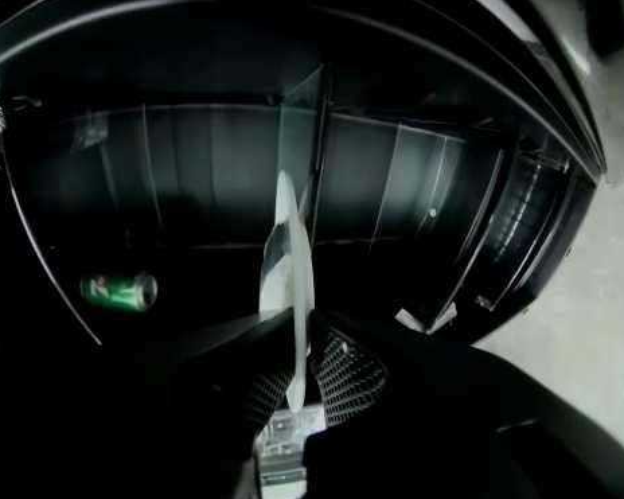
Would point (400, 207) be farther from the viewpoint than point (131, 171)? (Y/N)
Y
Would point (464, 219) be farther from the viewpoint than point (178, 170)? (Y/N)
Y
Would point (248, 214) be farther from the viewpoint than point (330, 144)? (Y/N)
Y
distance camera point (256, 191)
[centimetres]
35.8
